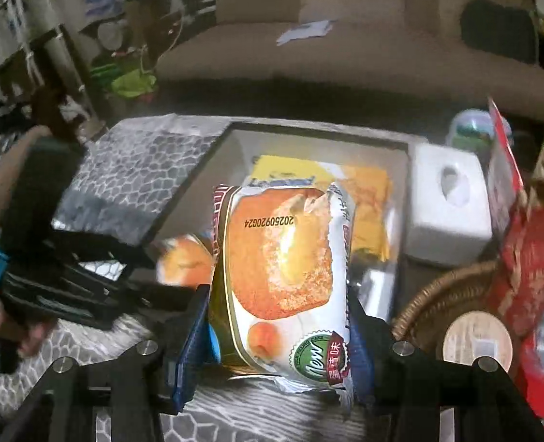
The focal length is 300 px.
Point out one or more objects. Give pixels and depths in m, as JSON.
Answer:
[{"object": "white tissue box", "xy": [446, 206], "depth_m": 0.334}, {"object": "wicker basket", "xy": [426, 303], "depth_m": 0.285}]

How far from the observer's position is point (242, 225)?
104 mm

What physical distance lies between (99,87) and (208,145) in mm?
1302

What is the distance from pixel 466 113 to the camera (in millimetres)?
415

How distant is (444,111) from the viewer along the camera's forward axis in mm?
894

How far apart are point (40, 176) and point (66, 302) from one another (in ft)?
0.286

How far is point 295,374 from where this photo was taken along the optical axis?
90 millimetres

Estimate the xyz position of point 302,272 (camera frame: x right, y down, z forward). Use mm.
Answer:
(10, 16, 94)

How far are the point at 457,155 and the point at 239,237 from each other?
0.421 meters

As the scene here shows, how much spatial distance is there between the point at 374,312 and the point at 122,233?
44.0 cm

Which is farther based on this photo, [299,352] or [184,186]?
[184,186]

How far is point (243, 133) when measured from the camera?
1.555ft

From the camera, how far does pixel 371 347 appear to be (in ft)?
0.256

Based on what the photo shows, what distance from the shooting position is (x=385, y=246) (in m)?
0.354

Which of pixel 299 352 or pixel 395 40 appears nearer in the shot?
pixel 299 352

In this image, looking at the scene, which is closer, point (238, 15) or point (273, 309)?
point (273, 309)

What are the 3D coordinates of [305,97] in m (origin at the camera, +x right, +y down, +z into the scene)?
(0.128, -0.470, 1.062)

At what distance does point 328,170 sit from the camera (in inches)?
16.81
